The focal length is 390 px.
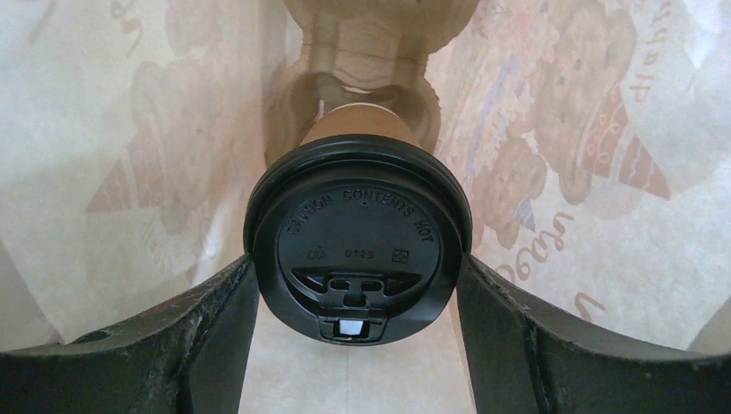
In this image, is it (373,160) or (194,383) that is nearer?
(194,383)

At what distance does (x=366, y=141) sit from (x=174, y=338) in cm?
7.8

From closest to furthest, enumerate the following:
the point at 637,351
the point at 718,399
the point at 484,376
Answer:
the point at 718,399, the point at 637,351, the point at 484,376

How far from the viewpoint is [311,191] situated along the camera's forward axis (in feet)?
0.414

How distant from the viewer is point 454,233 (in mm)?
132

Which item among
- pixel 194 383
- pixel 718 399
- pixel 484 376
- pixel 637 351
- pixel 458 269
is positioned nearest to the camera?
pixel 718 399

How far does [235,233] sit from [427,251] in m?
0.201

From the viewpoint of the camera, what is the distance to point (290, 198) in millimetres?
127

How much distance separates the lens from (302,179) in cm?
12.8

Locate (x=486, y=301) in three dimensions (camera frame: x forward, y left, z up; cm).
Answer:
(11.0, -3.5, -2.7)

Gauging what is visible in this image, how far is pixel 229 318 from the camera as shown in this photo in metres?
0.108

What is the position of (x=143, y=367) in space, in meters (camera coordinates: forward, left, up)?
(0.067, 0.038, -0.028)

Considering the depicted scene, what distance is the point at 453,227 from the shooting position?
0.131 metres

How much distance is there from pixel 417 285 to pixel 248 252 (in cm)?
6.4

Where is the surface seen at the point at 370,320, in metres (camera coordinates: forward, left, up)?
(0.150, -0.002, -0.044)

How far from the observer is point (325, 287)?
5.79 inches

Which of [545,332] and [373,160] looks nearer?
[545,332]

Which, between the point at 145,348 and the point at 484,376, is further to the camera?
the point at 484,376

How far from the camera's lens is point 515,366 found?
9.0cm

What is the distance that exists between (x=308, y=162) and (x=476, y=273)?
65 millimetres

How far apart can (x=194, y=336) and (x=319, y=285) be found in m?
0.064

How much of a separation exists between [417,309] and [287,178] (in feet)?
0.228

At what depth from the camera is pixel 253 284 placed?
0.131 meters
